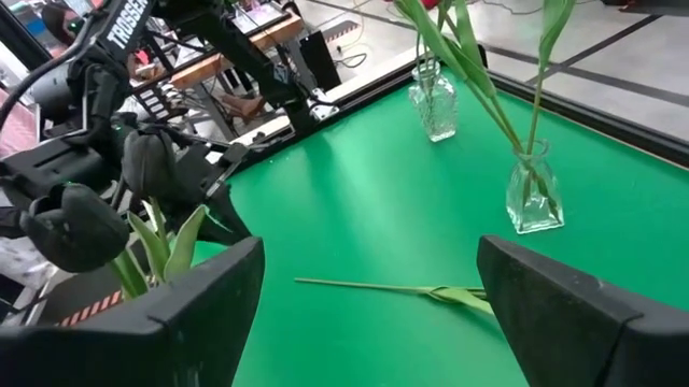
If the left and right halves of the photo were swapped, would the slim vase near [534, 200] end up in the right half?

no

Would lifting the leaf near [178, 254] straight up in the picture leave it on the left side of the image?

yes

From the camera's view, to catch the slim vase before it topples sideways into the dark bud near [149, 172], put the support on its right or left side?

left

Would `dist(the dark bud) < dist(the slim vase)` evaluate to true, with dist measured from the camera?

yes

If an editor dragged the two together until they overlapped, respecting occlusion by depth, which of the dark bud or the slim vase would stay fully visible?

the dark bud

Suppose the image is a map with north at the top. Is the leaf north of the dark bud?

no

